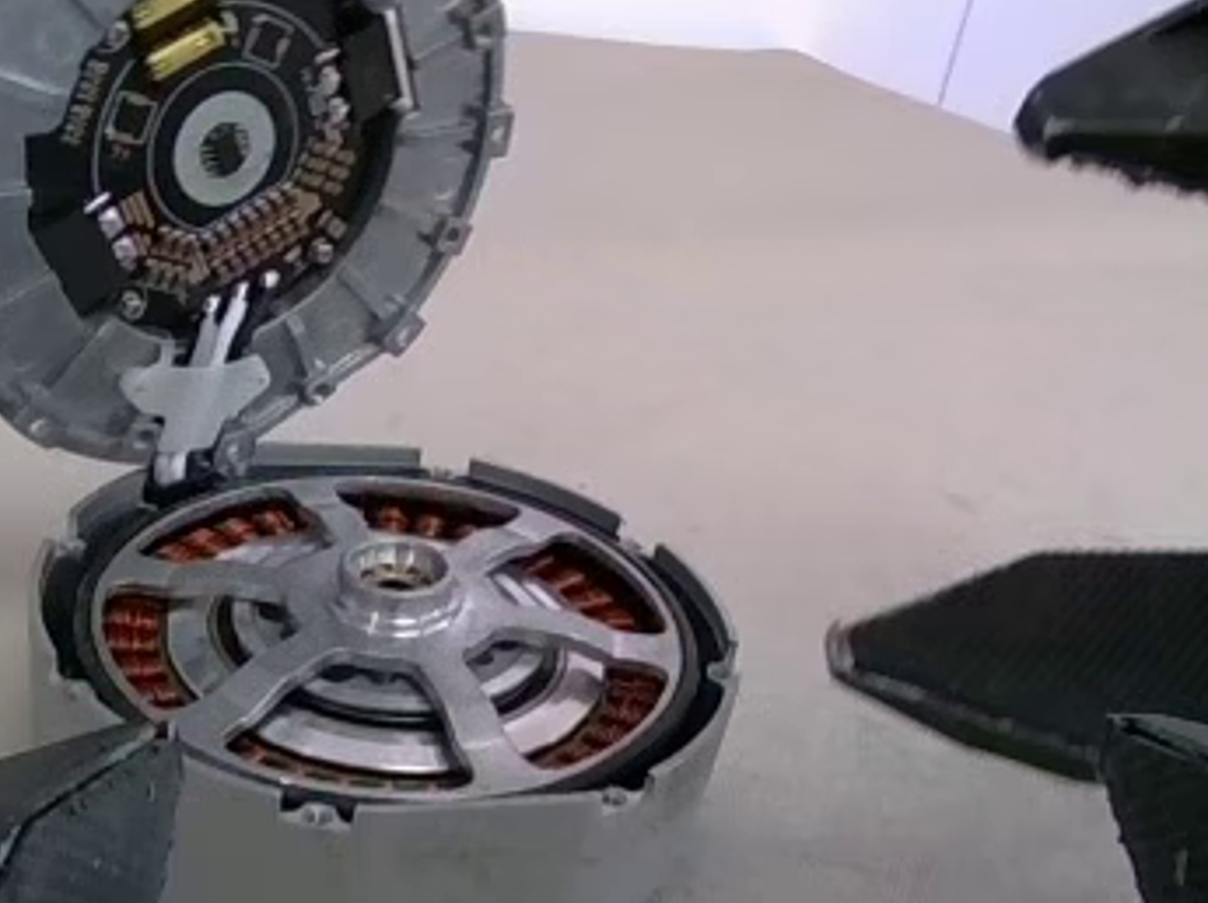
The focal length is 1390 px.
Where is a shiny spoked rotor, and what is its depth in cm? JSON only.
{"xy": [344, 635], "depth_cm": 16.0}
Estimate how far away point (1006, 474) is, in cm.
31.3
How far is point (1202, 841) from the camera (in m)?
0.088
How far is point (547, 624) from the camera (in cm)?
16.9
